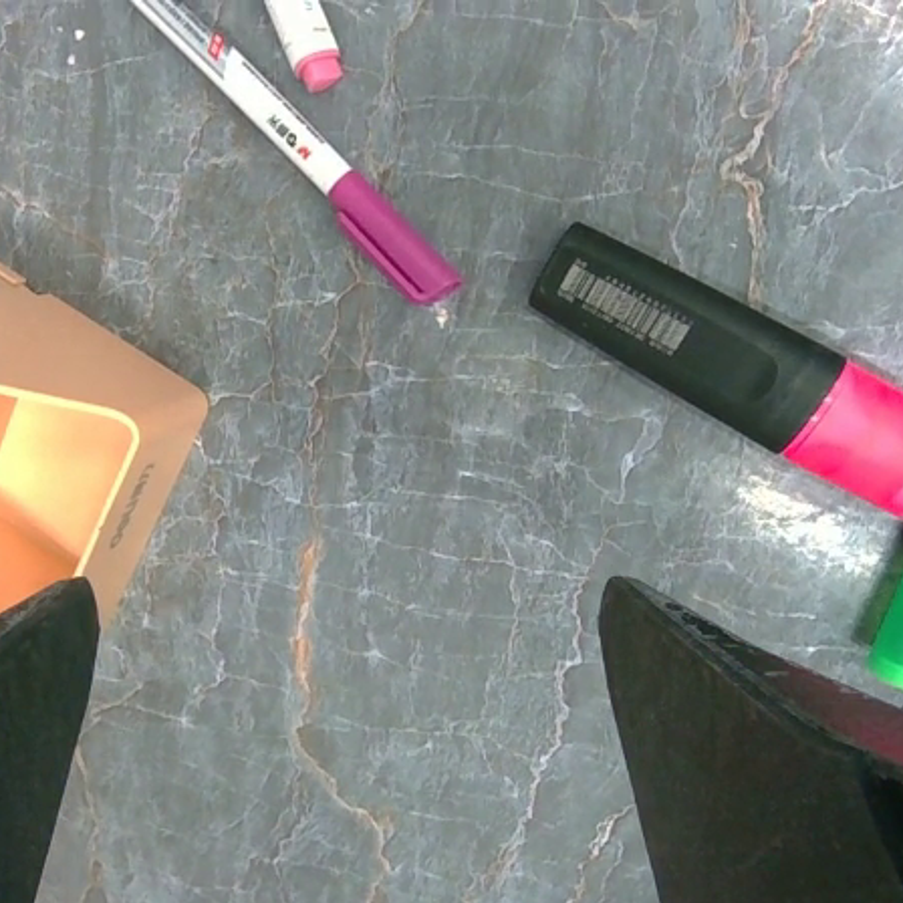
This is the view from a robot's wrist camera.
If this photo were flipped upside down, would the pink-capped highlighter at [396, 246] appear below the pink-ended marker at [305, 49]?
No
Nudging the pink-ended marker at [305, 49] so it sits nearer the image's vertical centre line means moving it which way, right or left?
Right
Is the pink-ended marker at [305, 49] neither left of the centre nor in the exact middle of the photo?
No
